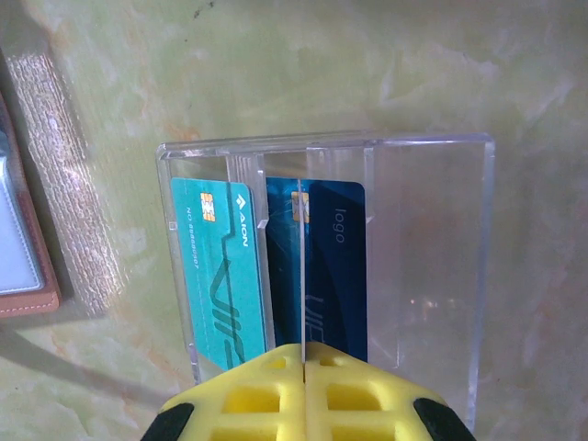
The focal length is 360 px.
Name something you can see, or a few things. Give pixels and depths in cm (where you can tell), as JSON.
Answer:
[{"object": "thin credit card", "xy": [302, 277]}, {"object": "teal credit card", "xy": [216, 265], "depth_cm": 14.3}, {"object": "clear plastic box", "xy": [427, 256]}]

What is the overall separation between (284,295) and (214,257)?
0.104ft

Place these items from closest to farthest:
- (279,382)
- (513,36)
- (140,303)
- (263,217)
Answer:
(279,382)
(263,217)
(513,36)
(140,303)

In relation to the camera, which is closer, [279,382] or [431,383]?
[279,382]

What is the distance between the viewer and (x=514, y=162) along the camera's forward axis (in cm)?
16.3

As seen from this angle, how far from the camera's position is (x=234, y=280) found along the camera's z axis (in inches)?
5.35

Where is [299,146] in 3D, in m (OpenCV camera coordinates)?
(0.001, -0.033, 0.158)

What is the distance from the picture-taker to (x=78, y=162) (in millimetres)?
161

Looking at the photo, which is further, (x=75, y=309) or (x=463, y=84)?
(x=75, y=309)

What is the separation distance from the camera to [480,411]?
0.196 meters

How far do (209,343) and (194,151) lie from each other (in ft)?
0.286

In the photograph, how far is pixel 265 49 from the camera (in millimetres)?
151

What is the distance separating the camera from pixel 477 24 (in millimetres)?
149

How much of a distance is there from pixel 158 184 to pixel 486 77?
15.3cm

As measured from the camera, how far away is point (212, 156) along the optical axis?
161 millimetres

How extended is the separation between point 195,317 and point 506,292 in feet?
0.505

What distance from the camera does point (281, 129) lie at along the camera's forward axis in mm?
159

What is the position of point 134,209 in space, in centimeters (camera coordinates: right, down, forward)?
(-7.6, -0.6, 16.7)
